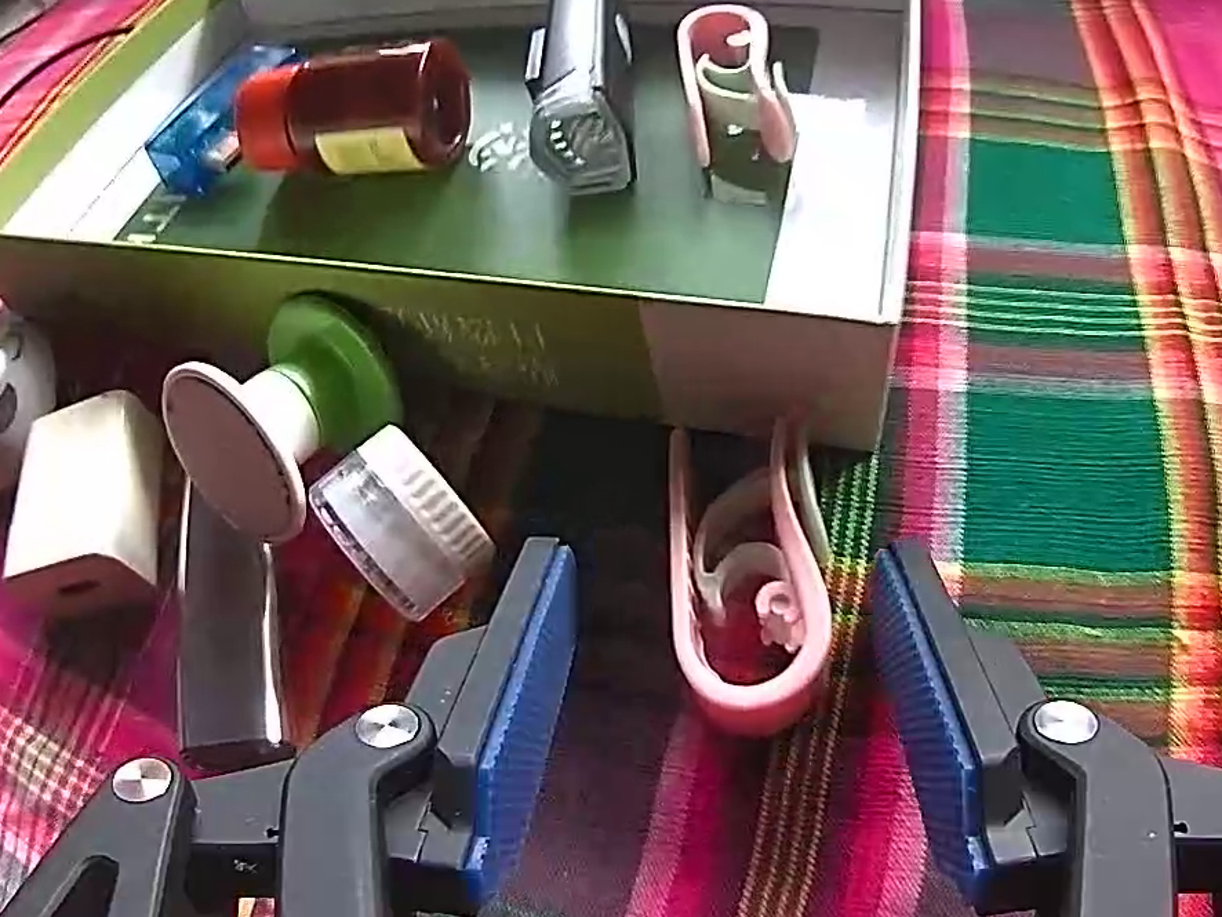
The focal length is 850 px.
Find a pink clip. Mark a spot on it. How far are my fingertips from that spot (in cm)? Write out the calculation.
Where the fingertips would meet: pixel (722, 583), depth: about 12.9 cm
Pink clip: pixel (793, 566), depth: about 11.5 cm
Forward = object depth - fingertip depth = 11.5 - 12.9 = -1.4 cm
Right of the fingertips: about 1.0 cm
Down from the fingertips: about -0.6 cm
Straight-line distance = sqrt(forward^2 + right^2 + down^2) = sqrt((-1.4)^2 + 1.0^2 + (-0.6)^2) = 1.8 cm
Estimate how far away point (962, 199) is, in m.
0.184
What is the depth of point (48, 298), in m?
0.171
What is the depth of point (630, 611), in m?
0.130
